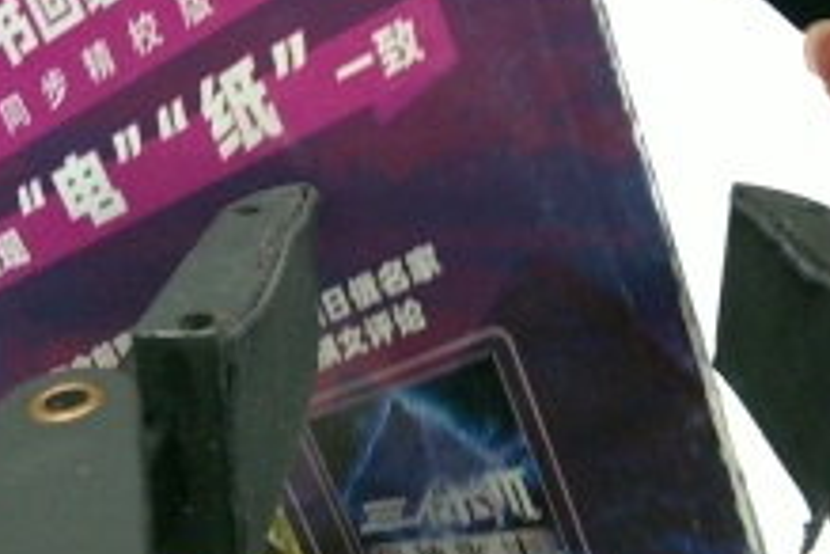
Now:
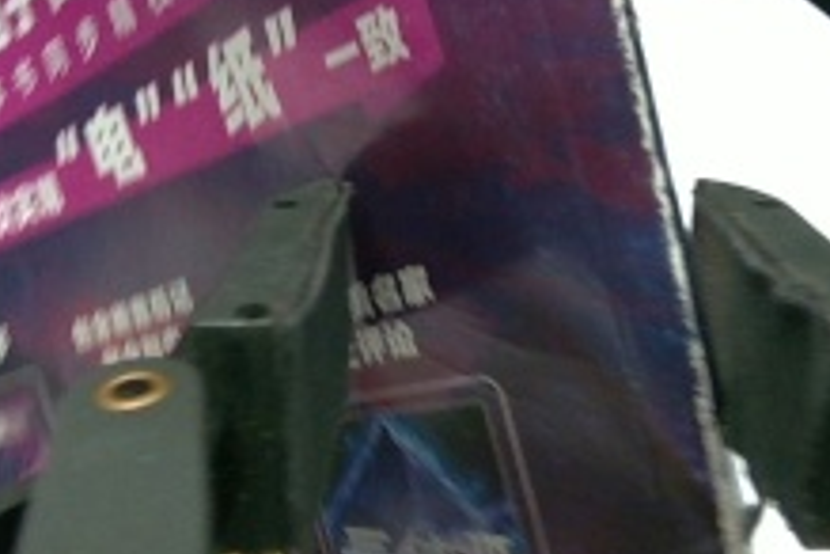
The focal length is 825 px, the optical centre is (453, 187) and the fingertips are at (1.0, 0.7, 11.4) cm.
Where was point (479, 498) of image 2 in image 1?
[493, 441]
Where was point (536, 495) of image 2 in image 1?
[545, 421]
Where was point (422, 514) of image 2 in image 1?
[438, 471]
